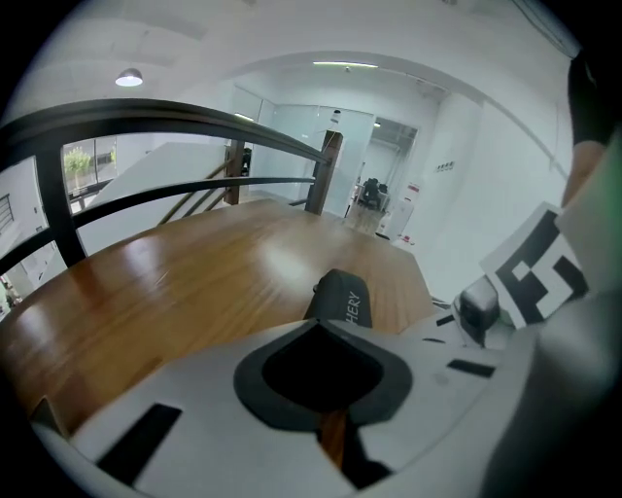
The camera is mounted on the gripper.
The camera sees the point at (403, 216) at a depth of 214.5 cm.
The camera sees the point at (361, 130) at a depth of 245.3 cm.
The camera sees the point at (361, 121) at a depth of 236.5 cm.
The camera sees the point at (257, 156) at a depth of 315.2 cm.
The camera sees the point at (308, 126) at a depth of 278.7 cm.
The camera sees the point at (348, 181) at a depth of 299.6 cm.
